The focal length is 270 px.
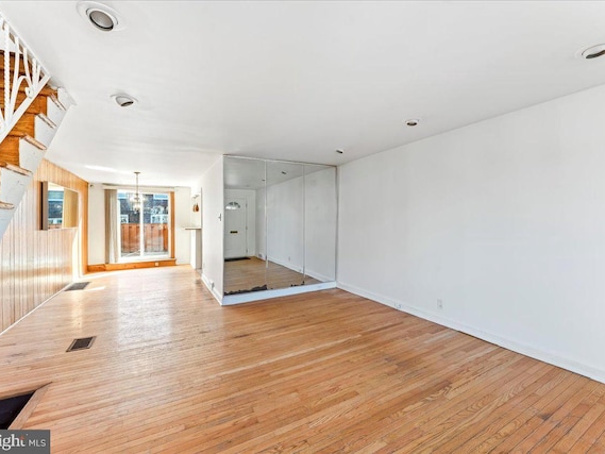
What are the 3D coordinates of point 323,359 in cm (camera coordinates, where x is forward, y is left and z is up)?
(275, -23, -136)

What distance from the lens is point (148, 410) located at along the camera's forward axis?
210 centimetres

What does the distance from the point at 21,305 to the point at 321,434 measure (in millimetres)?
4773

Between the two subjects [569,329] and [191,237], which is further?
[191,237]

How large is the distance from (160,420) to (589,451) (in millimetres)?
2849

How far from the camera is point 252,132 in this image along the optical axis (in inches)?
137

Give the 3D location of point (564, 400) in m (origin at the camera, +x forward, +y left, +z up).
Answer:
(2.02, -2.08, -1.37)

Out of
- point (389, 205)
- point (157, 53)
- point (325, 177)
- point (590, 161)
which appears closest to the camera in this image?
point (157, 53)

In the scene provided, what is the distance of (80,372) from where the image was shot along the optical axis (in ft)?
8.69

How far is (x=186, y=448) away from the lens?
1.74 metres

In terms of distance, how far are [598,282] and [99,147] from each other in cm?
617

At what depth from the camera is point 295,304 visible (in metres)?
4.54

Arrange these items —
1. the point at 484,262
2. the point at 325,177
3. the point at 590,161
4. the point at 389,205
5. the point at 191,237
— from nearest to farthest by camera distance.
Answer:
the point at 590,161 < the point at 484,262 < the point at 389,205 < the point at 325,177 < the point at 191,237

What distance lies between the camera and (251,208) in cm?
558

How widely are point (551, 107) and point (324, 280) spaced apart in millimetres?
4414

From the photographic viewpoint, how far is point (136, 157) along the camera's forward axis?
4.84 m

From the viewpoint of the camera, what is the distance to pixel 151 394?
2.29 m

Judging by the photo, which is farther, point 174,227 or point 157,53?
point 174,227

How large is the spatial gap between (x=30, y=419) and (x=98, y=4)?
8.95 ft

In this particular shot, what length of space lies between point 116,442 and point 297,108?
118 inches

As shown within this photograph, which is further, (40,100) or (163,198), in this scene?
(163,198)

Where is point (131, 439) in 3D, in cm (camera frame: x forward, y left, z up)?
(183, 111, -139)

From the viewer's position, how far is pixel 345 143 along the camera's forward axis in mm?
3952
